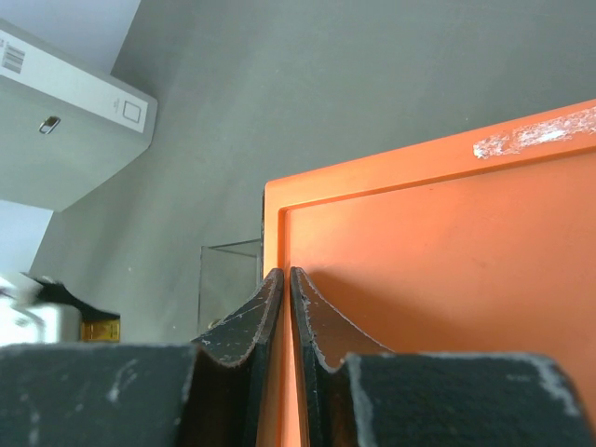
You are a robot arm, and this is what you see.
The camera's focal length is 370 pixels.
- What is the depth value of pixel (264, 15), in centimetres?
= 39.6
- i need the depth for pixel (2, 311)
In centimetres, please.
= 21.8
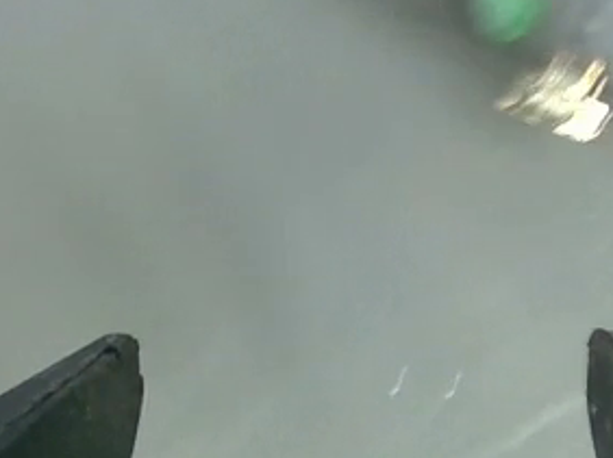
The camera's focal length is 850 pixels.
- What is the depth value of pixel (85, 313), in centimetres?
= 34.8
- i need the depth for pixel (392, 413)
In centimetres, please.
= 33.2
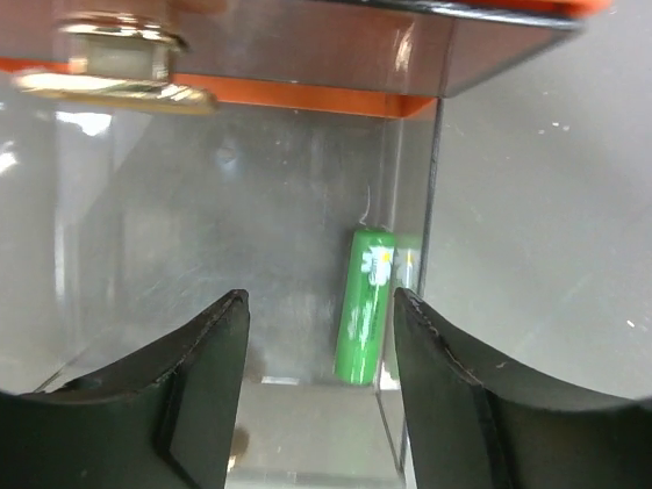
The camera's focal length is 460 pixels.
- What is the depth value of pixel (262, 169), in centimetres?
= 21.0
- i need the depth for pixel (352, 145)
In centimetres, please.
= 21.0
